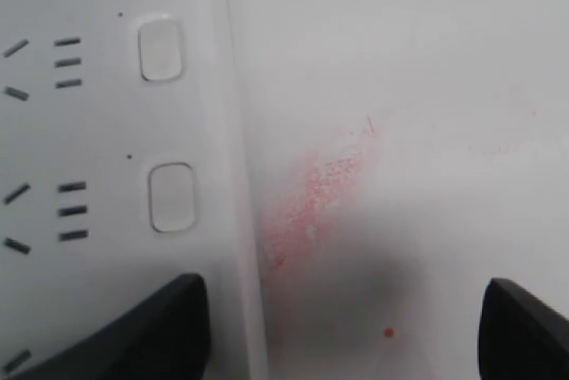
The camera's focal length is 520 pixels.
**From the camera's perspective, is 'to the right of the switch @ x=171, y=180' a wrong description of where the strip @ x=22, y=44 is?
(1) yes (2) no**
1

**Would a small rightward step of the gripper, as seen by the wrist camera, shrink its side-to-side gap to the switch @ x=171, y=180?
(1) yes (2) no**
2

**Which side of the frame, left or right, holds the strip @ x=22, y=44?
(1) left (2) right**
1

